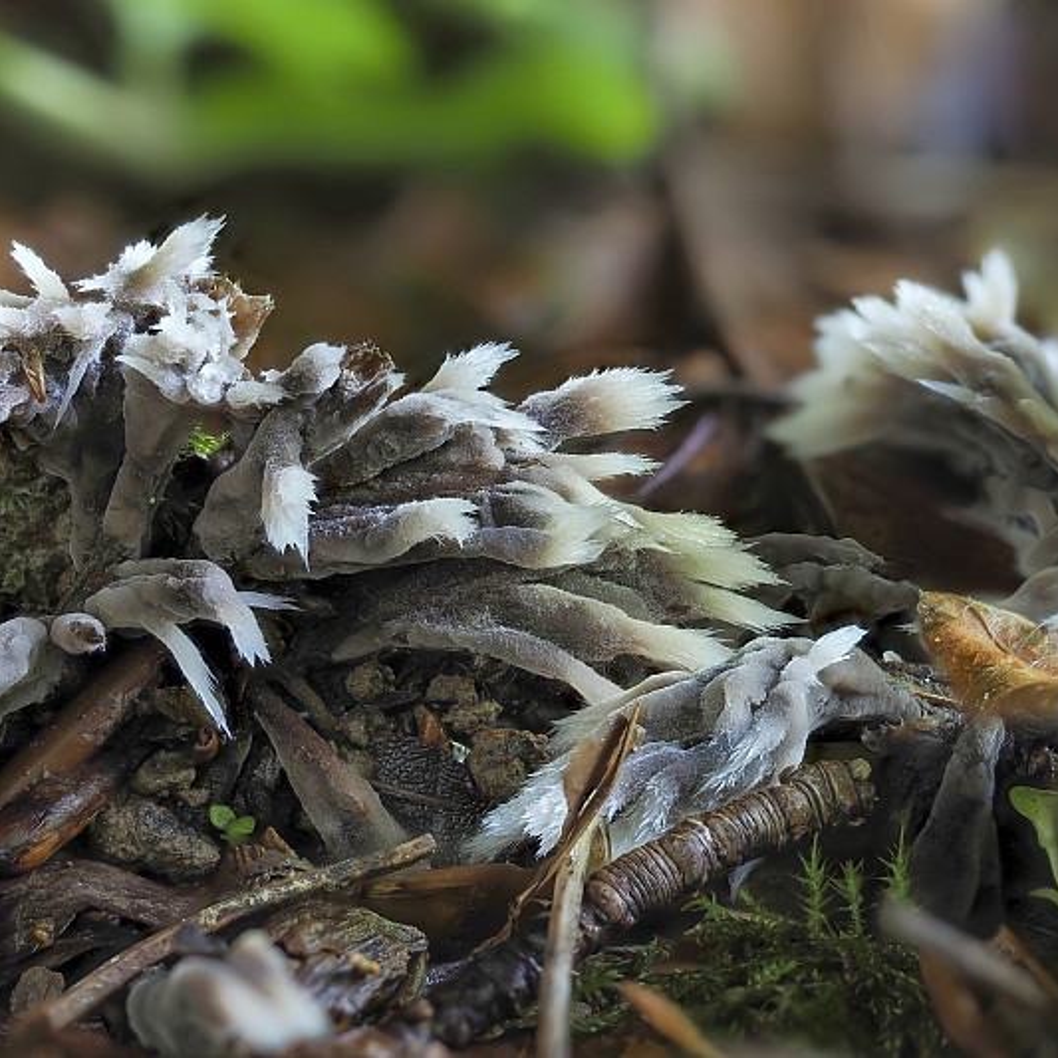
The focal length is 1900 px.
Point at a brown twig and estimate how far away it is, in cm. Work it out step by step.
Location: (656, 884)
Endpoints: (437, 1015), (866, 765)
Span in pixels = √((866 − 437)² + (1015 − 765)²) = 497 px
True span ≈ 3.2 cm
Distance = focal length × true span / span in pixels = 1900 × 3.2 / 497 = 12.2 cm
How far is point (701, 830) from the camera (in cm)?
12.5
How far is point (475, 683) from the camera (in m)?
0.141
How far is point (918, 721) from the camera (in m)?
0.135
